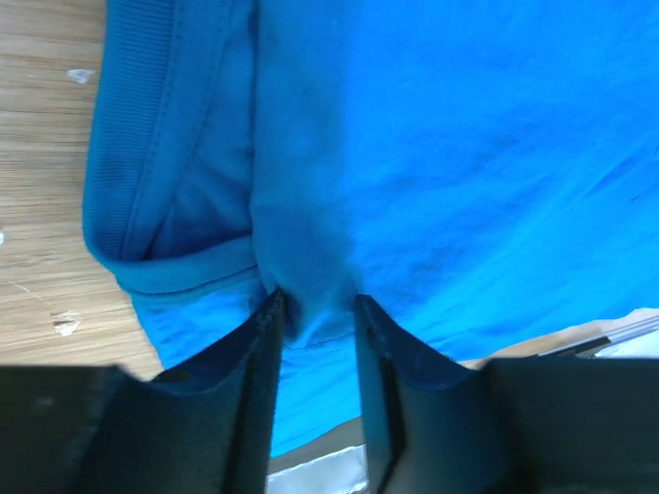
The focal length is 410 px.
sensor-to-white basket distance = Not found
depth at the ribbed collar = 0.101 metres
